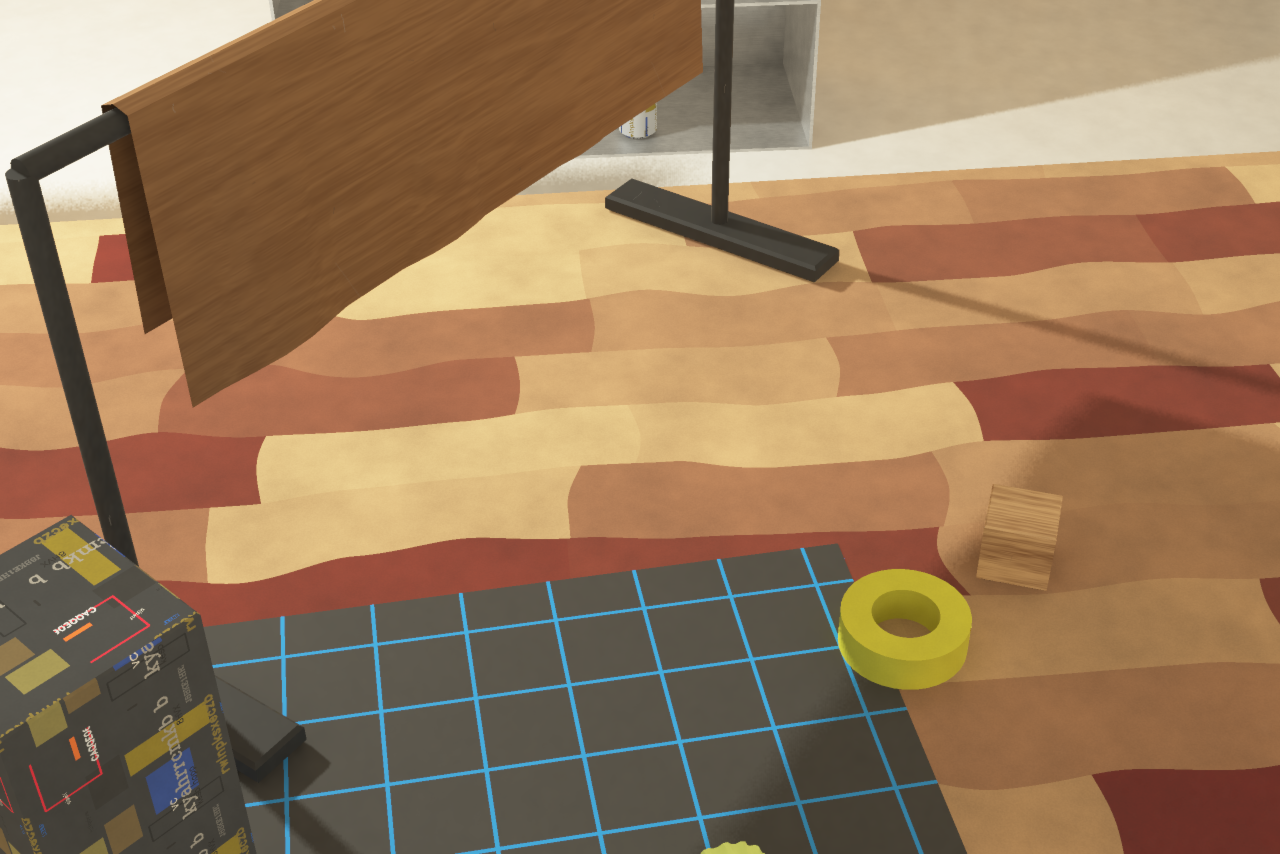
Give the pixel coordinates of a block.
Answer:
(1019, 537)

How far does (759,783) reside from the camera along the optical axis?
72.5 centimetres

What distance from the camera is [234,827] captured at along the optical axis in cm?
56.5

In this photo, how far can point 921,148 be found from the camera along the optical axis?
104.98 inches

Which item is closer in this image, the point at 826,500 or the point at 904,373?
the point at 826,500

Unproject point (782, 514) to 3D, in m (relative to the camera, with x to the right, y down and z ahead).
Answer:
(0.074, 0.045, 0.866)

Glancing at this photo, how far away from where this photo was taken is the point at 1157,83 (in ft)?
9.319

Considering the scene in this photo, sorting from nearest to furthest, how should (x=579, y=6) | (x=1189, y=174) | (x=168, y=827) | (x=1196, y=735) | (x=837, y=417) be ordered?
(x=168, y=827)
(x=1196, y=735)
(x=579, y=6)
(x=837, y=417)
(x=1189, y=174)

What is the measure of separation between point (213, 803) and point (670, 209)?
0.618m

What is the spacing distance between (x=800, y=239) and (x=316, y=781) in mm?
490

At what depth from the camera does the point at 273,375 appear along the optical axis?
0.965 metres

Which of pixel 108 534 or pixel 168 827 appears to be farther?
pixel 108 534

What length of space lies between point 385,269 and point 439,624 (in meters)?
0.171

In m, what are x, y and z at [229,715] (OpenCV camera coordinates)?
(-0.182, 0.128, 0.742)

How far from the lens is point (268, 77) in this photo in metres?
0.682

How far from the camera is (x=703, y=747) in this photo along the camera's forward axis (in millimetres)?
742

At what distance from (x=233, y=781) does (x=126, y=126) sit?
251 millimetres

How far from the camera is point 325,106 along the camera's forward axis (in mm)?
715
